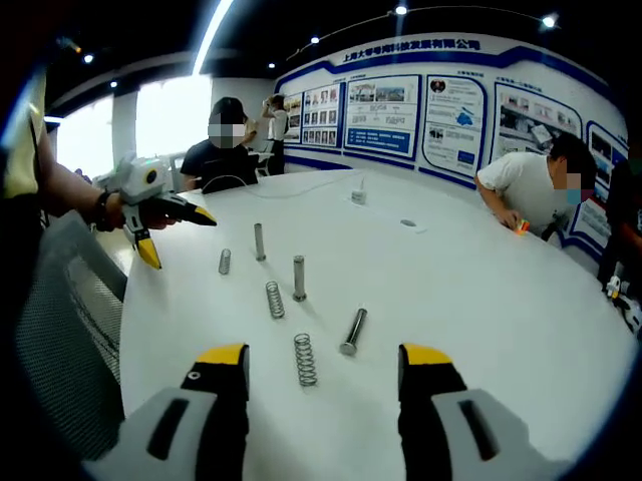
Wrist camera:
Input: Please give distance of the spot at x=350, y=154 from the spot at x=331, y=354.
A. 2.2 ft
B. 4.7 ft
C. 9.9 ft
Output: C
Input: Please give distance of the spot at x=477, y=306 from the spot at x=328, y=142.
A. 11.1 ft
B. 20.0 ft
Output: A
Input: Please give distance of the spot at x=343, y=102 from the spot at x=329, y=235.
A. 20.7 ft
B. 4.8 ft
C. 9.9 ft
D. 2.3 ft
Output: C
